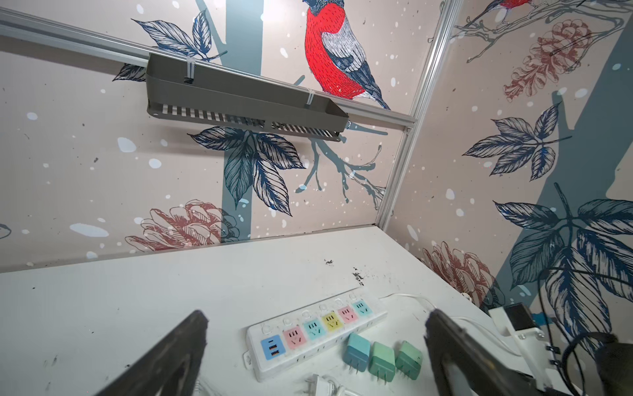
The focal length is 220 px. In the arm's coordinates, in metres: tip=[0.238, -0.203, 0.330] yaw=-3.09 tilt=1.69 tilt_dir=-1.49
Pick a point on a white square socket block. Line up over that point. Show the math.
White square socket block: at (291, 337)
Where the gripper would land: below the image
Gap right in the image ≈ 0.023 m
Gap up in the image ≈ 0.224 m
Image right, in the arm's axes = (cos(yaw), sin(yaw)) = (cos(-3.09), sin(-3.09)) = (-0.999, -0.052)
Image up, in the arm's axes = (-sin(yaw), cos(yaw)) = (0.052, -0.999)
Move = gap right × image right + gap up × image up = 0.023 × (-0.999, -0.052) + 0.224 × (0.052, -0.999) = (-0.011, -0.225) m
New position = tip + move = (0.238, -0.203) + (-0.011, -0.225) = (0.227, -0.428) m
Length of the move = √((-0.011)² + (-0.225)²) = 0.225 m
Lined up before the move (within 0.02 m)? 0.225 ≥ 0.02, so no
